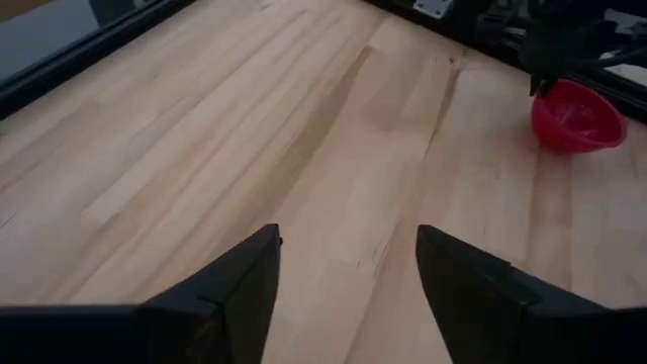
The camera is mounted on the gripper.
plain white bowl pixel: No plain white bowl visible
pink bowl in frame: Yes
